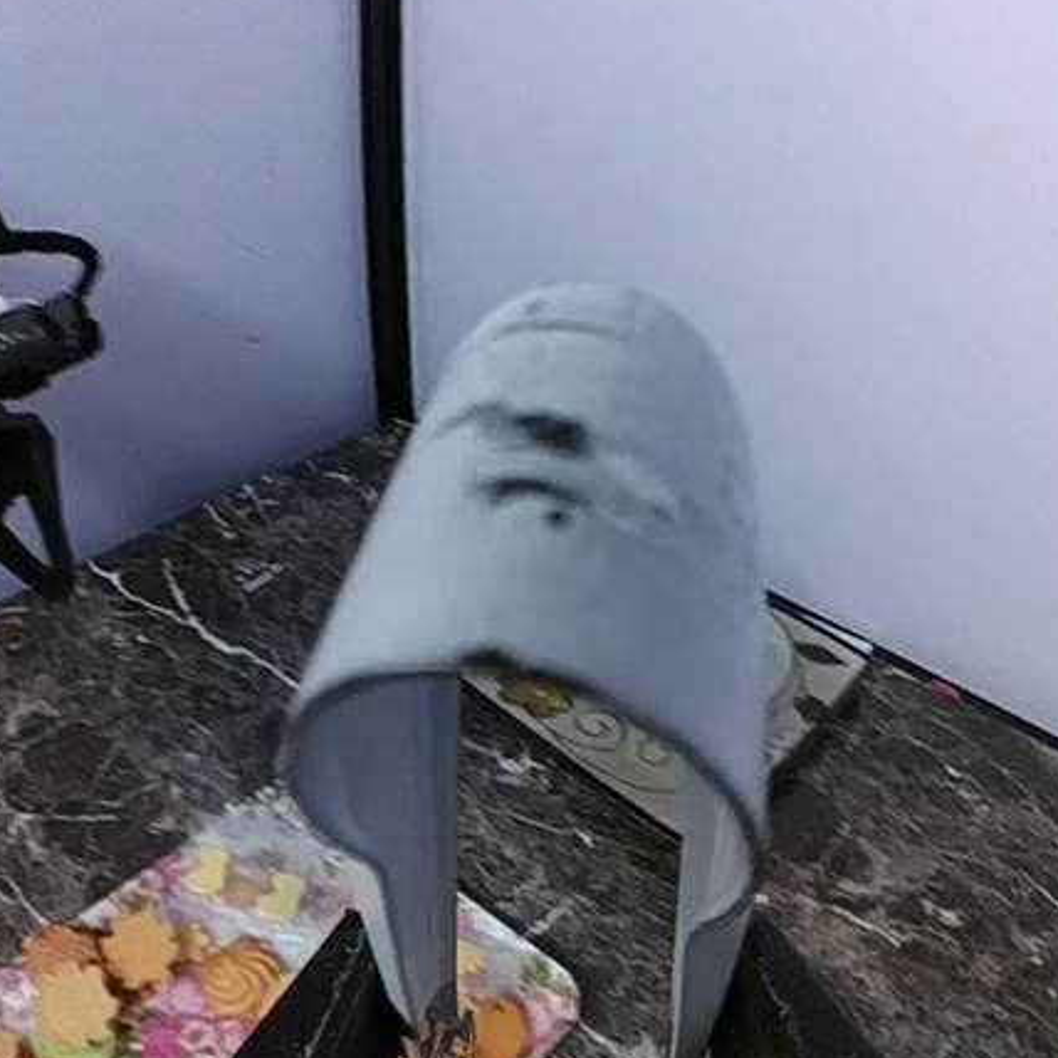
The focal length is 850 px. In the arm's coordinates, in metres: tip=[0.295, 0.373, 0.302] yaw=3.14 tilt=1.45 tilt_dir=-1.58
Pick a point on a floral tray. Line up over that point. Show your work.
Floral tray: pixel (255, 876)
Where the gripper would land: (556, 951)
Offset right in the image ≈ -0.140 m
Offset up in the image ≈ 0.184 m
Image right, in the arm's axes = (cos(yaw), sin(yaw)) = (cos(3.14), sin(3.14)) = (-1.000, 0.002)
Image up, in the arm's axes = (-sin(yaw), cos(yaw)) = (-0.002, -1.000)
Move = offset right × image right + offset up × image up = -0.140 × (-1.000, 0.002) + 0.184 × (-0.002, -1.000) = (0.140, -0.184) m
Goal = tip + move = (0.295, 0.373) + (0.140, -0.184) = (0.435, 0.189) m
Distance to move = √(0.140² + (-0.184)²) = 0.231 m
Already lined up (within 0.02 m)? 0.231 ≥ 0.02, so no
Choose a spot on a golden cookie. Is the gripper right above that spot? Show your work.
Golden cookie: pixel (72, 1007)
Where the gripper would land: (556, 951)
Offset right in the image ≈ -0.208 m
Offset up in the image ≈ 0.085 m (measured parallel to the ground, though from here the point appears below the landing spot)
Image right, in the arm's axes = (cos(yaw), sin(yaw)) = (cos(3.14), sin(3.14)) = (-1.000, 0.002)
Image up, in the arm's axes = (-sin(yaw), cos(yaw)) = (-0.002, -1.000)
Move = offset right × image right + offset up × image up = -0.208 × (-1.000, 0.002) + 0.085 × (-0.002, -1.000) = (0.208, -0.085) m
Goal = tip + move = (0.295, 0.373) + (0.208, -0.085) = (0.503, 0.288) m
Distance to move = √(0.208² + (-0.085)²) = 0.225 m
Lined up (within 0.02 m)? 0.225 ≥ 0.02, so no
